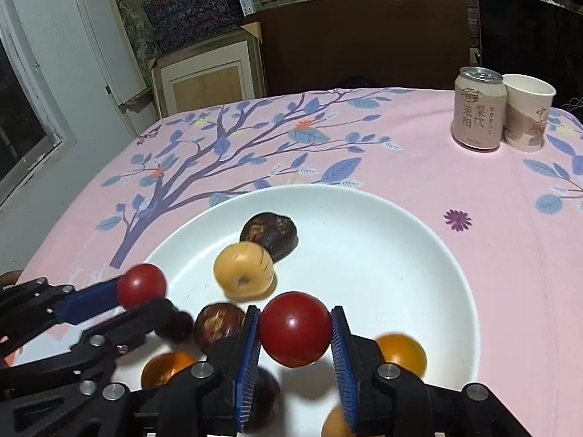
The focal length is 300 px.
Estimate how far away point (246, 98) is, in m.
1.176
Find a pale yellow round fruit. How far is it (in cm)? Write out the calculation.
Location: (244, 271)
Opposite edges: (215, 279), (272, 262)
Apparent span = sqrt((272 - 215)^2 + (279 - 262)^2) = 59 px
Real span ≈ 4.3 cm
Distance from the camera = focal length * real span / apparent span = 300 * 4.3 / 59 = 21.9 cm
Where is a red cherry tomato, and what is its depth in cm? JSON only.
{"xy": [294, 323], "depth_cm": 11.0}
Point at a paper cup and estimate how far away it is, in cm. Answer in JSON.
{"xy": [528, 103], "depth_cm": 22.9}
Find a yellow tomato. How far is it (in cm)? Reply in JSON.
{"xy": [399, 349], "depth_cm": 13.8}
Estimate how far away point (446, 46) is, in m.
0.817
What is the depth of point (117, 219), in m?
0.353
